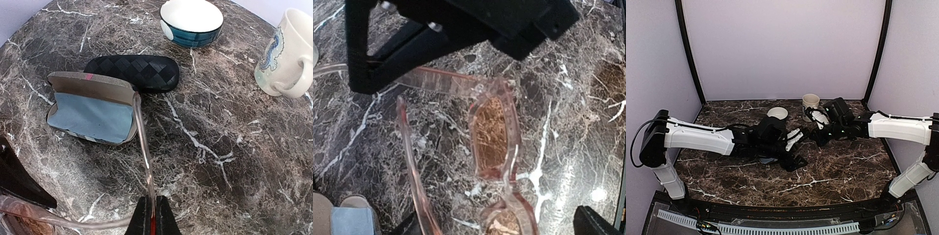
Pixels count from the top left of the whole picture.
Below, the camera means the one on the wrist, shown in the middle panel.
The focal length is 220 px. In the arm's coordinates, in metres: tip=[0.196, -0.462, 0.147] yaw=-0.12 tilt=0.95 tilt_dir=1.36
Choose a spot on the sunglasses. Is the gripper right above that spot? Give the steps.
Sunglasses: at (491, 137)
Going straight down, the gripper lands at: (487, 220)
Error right in the picture ≈ 0.004 m
Error up in the picture ≈ 0.093 m
Picture right, in the arm's axes = (cos(yaw), sin(yaw)) = (cos(-0.12), sin(-0.12)) = (0.993, -0.120)
Picture up, in the arm's axes = (-sin(yaw), cos(yaw)) = (0.120, 0.993)
Move = error right × picture right + error up × picture up = 0.004 × (0.993, -0.120) + 0.093 × (0.120, 0.993) = (0.015, 0.092) m
New position = tip + move = (0.196, -0.462) + (0.015, 0.092) = (0.211, -0.370) m
Distance to move = √(0.015² + 0.092²) = 0.093 m
Lined up (within 0.02 m)? 0.093 ≥ 0.02, so no
